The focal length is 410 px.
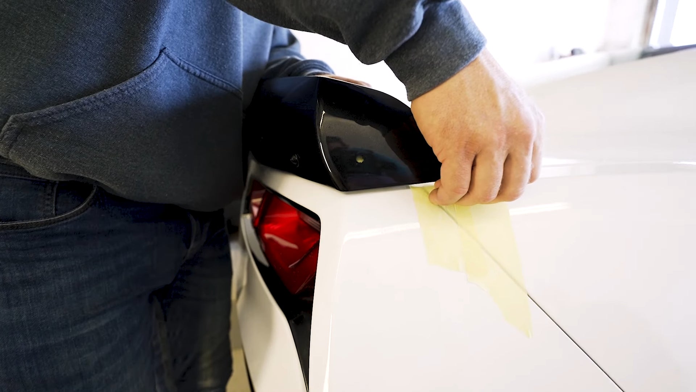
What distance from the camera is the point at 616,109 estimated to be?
675mm

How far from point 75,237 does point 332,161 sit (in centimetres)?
37

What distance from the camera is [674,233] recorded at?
490 millimetres

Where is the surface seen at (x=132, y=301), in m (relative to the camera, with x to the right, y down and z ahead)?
(-0.34, 0.17, 0.63)

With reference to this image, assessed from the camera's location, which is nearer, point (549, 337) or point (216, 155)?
point (549, 337)

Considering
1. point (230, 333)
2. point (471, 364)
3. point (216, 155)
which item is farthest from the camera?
point (230, 333)

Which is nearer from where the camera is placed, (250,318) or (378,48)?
(378,48)

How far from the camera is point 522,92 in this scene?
0.41 metres

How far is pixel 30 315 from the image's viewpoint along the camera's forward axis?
1.66ft

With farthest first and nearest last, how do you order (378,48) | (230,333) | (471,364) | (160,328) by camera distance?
(230,333)
(160,328)
(471,364)
(378,48)

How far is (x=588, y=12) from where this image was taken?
1.29m

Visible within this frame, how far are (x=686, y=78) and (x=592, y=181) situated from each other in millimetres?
392

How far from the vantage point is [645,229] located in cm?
48

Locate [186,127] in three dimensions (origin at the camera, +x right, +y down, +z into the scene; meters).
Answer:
(-0.21, -0.09, 0.53)

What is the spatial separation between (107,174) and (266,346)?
0.98 feet

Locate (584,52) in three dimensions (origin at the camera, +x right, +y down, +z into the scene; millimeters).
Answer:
(715, -434, 1227)

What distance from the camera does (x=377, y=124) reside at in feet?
1.44

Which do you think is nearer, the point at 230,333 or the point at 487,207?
the point at 487,207

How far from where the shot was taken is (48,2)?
392mm

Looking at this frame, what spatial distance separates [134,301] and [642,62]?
0.99m

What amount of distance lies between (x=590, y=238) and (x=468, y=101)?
24 cm

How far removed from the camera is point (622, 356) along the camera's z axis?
1.55 ft

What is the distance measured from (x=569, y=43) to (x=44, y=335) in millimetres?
1523
